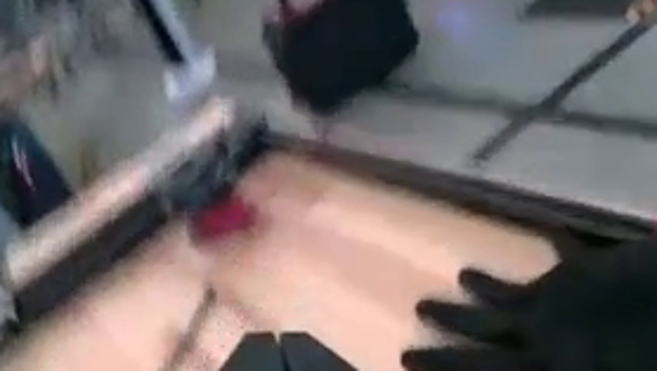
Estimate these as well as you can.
In this photo, of the point at (x=367, y=272) and the point at (x=140, y=190), the more distant one is the point at (x=140, y=190).
Along the camera's viewing axis, the point at (x=594, y=93) is 8ft out.
The 3D distance between the point at (x=138, y=124) and the point at (x=400, y=29) comes to 4ft.
The point at (x=365, y=1) appears at a camera distance of 9ft.
The point at (x=400, y=29) sits 10ft from the camera.
The point at (x=365, y=1) lies at a distance from the point at (x=594, y=93) of about 3ft.
